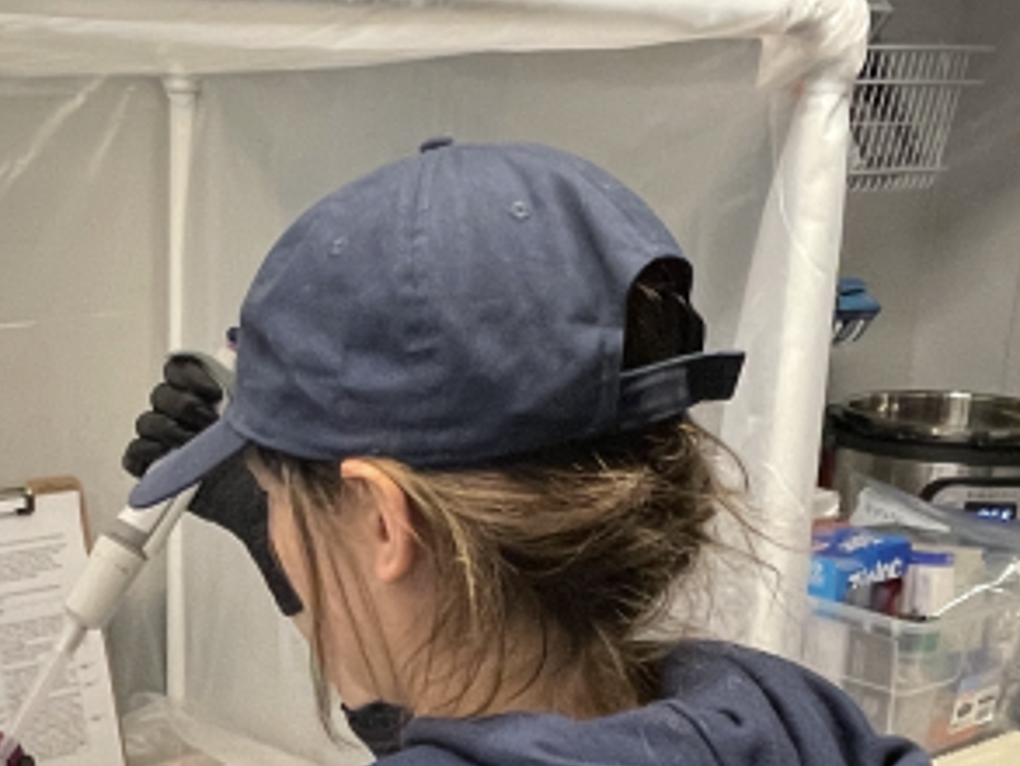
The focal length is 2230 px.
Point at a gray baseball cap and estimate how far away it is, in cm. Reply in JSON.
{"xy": [454, 318], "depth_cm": 101.7}
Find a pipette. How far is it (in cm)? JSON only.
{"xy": [81, 621], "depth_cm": 141.1}
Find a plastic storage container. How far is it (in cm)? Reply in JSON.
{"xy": [938, 663], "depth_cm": 186.9}
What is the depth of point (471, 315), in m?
1.015
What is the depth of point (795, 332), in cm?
144.3
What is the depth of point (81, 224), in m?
1.797
